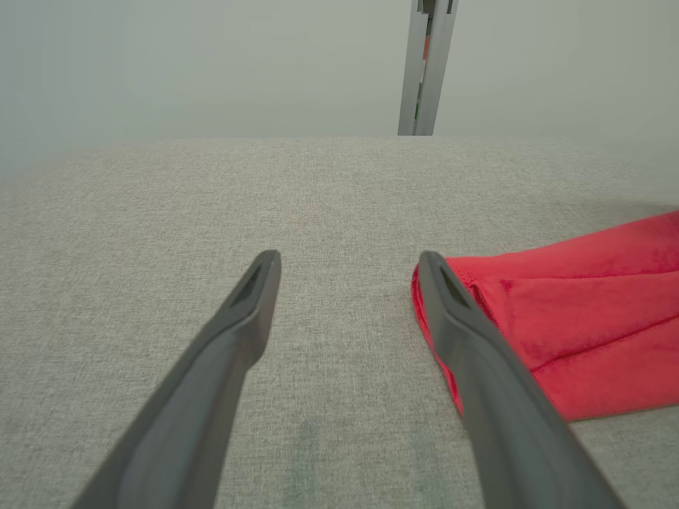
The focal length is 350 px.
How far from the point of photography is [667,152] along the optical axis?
0.372m

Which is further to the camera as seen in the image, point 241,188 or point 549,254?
point 241,188

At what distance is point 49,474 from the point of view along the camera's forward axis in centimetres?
14.0

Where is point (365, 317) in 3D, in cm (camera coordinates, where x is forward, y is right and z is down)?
(19.7, 1.5, 3.6)

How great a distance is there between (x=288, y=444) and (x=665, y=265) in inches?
9.29

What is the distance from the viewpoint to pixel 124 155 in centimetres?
36.5

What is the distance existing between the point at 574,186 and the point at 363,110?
0.458 metres

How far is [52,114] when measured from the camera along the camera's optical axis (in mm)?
625

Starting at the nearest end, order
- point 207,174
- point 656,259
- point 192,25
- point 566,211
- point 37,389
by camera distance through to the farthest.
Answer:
1. point 37,389
2. point 656,259
3. point 566,211
4. point 207,174
5. point 192,25

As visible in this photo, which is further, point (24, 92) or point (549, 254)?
point (24, 92)

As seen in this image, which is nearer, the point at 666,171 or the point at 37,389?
the point at 37,389

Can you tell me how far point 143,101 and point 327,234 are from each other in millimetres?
584

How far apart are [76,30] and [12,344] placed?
61.3 centimetres

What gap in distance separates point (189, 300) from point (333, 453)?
119 millimetres

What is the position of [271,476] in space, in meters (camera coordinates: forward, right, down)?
(0.143, -0.028, 0.092)

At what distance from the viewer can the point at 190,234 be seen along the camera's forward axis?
249 millimetres

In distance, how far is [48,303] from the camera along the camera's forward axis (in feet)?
0.668

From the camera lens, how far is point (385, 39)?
585 millimetres

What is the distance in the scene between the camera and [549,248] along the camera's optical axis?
0.698 feet

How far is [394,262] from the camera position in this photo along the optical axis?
0.228 metres

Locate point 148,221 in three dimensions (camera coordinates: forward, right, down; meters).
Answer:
(0.262, -0.147, -0.026)

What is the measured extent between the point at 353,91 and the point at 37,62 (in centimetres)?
56.4

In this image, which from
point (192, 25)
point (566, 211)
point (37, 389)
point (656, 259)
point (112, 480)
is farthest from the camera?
point (192, 25)
